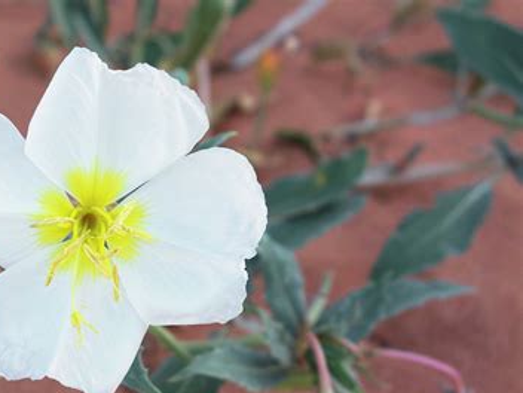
- What is the direct line distance between the flower center @ x=89, y=231 and the clump of leaves @ x=305, y=316? I need it in centimeters. Format: JSON
- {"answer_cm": 6.7}
- Distance between the white evening primrose @ x=97, y=222 and the green leaf @ x=381, y=305 please
I need it in centimeters. Format: JSON
- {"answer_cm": 8.0}
- The white petal @ x=46, y=329 to the spot at pixel x=92, y=369, how far? I need it in centimeters. Format: JSON
- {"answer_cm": 1.2}
- Depth estimate for the spot at pixel x=92, y=369, please. I need it in centimeters. Format: JSON
- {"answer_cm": 21.0}
- Is the gap between the camera and the white evening primrose @ x=97, y=222 smaller than 50 cm? Format: JSON
- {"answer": true}
- Which of these is closer to the viewer: the white petal @ x=46, y=329 or the green leaf @ x=381, y=305? Format: JSON
- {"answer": "white petal"}
- Is the clump of leaves @ x=305, y=316 nearer the camera than the flower center @ x=89, y=231, or is it the reverse? Format: JSON
- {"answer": "flower center"}
- Depth reading at the spot at pixel x=23, y=198? I need it in centimeters. Format: JSON
- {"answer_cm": 21.6}
